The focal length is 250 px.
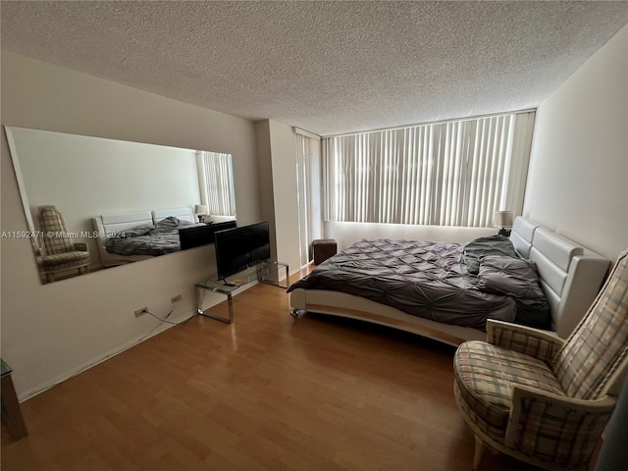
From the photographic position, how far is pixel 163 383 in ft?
6.48

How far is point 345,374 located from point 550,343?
1.37m

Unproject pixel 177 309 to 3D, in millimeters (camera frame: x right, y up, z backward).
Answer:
(-1580, -855, -2867)

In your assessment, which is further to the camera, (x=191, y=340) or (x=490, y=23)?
(x=191, y=340)

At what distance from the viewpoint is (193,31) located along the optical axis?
5.05ft

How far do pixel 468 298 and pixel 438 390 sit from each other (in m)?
0.76

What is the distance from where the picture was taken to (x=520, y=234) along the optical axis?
2920 millimetres

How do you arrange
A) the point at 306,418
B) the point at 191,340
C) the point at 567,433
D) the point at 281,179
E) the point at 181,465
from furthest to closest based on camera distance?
the point at 281,179
the point at 191,340
the point at 306,418
the point at 181,465
the point at 567,433

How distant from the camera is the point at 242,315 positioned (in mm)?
3021

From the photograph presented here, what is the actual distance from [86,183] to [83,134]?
1.30 feet

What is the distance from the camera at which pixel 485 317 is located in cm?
201

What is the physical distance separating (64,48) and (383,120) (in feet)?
11.4

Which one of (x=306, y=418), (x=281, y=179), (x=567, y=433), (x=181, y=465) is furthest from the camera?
(x=281, y=179)

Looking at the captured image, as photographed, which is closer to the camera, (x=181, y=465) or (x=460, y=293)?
(x=181, y=465)

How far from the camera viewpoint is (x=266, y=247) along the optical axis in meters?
3.64

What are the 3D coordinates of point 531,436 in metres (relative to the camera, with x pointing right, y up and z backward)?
(1.00, -0.92, -1.14)

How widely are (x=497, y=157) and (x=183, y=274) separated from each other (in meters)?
4.70

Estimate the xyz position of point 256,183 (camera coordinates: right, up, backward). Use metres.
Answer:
(-0.88, 0.80, -3.80)

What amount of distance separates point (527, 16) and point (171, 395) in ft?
11.3

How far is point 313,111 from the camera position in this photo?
3.25 metres

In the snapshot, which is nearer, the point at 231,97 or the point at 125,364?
the point at 125,364

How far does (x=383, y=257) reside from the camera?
3264mm

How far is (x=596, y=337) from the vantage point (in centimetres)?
125
